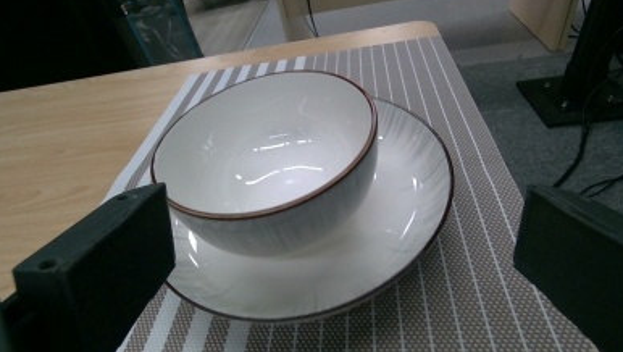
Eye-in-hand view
> Let me know the depth of the plate seen at x=391, y=238.
19.4 cm.
> Let me know the depth of point x=49, y=191.
31.5 cm.
> Let me know the depth of point x=92, y=152.
35.0 cm.
